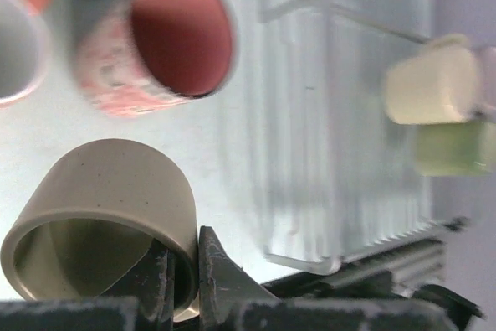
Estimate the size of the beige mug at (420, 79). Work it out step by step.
Real size: about 12.3 cm
Opposite edges: (386, 81), (481, 77)
Size in pixels = sqrt((481 - 386)^2 + (81 - 77)^2) = 95 px
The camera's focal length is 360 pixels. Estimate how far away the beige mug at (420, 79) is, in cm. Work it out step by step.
Depth = focal length * real size / size in pixels = 360 * 12.3 / 95 = 46.6 cm
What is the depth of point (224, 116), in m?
0.408
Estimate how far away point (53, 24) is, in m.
0.301
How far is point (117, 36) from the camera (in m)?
0.231
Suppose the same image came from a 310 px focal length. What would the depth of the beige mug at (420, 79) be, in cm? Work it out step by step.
Depth = focal length * real size / size in pixels = 310 * 12.3 / 95 = 40.1 cm
